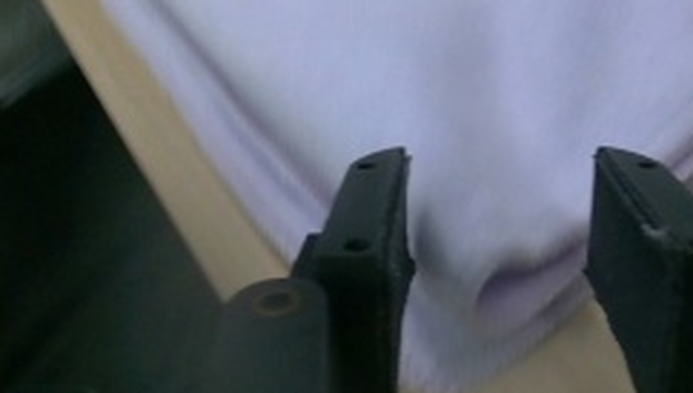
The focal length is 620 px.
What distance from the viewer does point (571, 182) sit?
0.438 ft

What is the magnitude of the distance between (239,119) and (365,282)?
13.8 cm

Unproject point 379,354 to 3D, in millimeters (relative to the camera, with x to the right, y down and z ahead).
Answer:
(4, 19, 77)

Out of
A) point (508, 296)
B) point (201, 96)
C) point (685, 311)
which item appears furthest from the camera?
point (201, 96)

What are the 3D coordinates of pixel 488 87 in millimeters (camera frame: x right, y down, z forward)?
(37, -28, 158)

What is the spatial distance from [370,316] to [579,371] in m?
0.088

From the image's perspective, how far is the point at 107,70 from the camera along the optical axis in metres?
0.242

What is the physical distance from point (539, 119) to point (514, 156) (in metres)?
0.014

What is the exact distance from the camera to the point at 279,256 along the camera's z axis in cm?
18.8

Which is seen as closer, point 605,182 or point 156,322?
point 605,182

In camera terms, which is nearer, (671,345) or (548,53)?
(671,345)

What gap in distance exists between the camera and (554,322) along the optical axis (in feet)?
0.470

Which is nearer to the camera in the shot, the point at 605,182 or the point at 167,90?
the point at 605,182

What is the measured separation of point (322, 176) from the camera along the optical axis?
172 mm

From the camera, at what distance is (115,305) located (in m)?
0.249

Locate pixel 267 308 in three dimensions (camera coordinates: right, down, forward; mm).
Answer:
(-8, 12, 73)

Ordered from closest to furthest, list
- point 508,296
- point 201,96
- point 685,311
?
point 685,311, point 508,296, point 201,96

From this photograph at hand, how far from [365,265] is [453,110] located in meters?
0.092

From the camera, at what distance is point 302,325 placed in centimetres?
6.8

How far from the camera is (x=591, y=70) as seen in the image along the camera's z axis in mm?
148

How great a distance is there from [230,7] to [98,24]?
7.4 cm

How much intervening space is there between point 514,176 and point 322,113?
62mm

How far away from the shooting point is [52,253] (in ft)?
0.889
